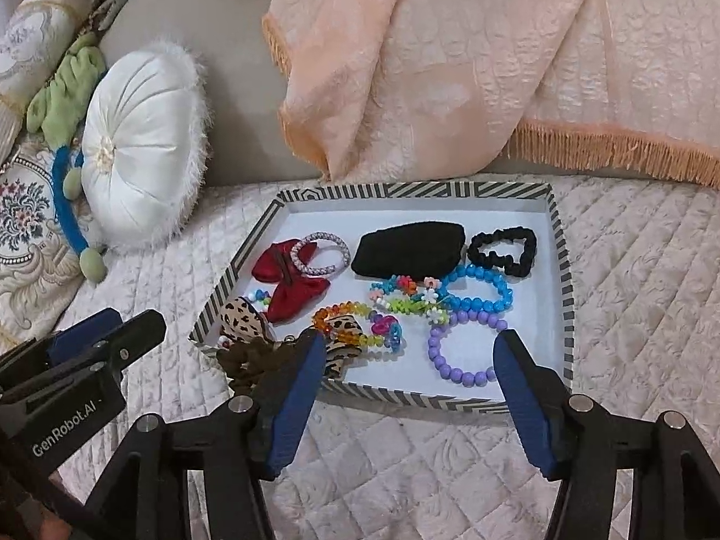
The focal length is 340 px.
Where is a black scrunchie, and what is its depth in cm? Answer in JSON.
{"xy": [512, 268], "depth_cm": 29.4}
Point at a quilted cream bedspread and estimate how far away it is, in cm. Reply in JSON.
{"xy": [677, 352], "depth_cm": 20.4}
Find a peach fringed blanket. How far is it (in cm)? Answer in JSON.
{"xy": [570, 15], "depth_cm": 25.8}
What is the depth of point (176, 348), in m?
0.315
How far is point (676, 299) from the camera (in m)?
0.237
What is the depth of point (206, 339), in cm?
29.2
